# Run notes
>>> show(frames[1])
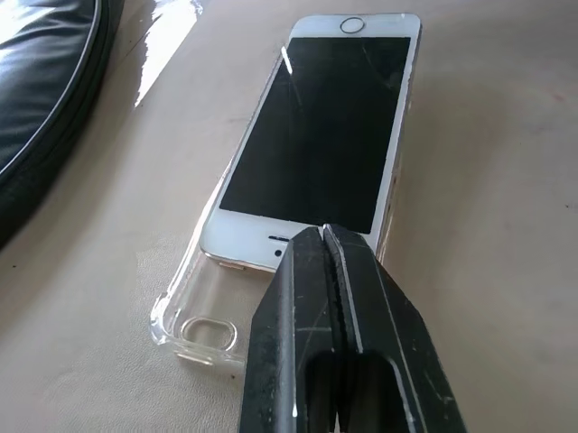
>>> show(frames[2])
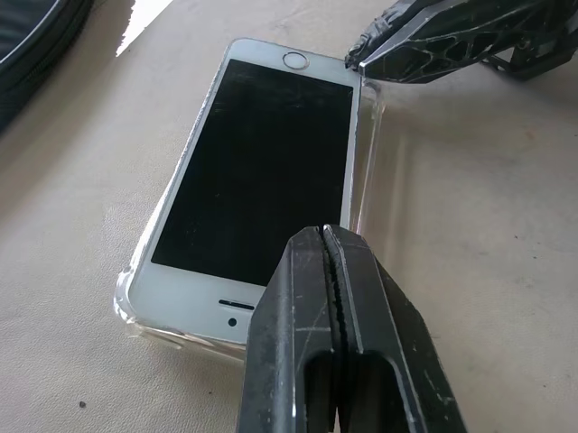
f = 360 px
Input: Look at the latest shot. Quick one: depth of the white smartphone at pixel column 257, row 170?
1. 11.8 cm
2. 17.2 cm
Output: 1.
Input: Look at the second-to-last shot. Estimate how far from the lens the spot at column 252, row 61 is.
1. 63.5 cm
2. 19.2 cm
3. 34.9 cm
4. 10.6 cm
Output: 2.
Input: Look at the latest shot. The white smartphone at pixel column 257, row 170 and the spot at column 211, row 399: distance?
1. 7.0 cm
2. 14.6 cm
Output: 1.
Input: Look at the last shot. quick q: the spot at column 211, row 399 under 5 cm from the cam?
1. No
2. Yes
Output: 1.
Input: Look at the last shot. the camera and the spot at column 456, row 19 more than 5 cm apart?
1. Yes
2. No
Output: 1.
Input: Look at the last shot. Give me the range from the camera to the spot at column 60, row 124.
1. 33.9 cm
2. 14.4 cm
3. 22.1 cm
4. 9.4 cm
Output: 2.
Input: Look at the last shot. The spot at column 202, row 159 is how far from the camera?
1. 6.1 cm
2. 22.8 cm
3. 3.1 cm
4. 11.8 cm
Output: 4.
